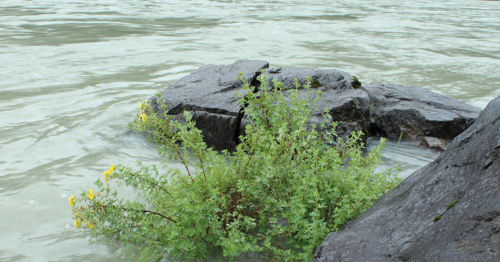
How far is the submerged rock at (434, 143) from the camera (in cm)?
503.9
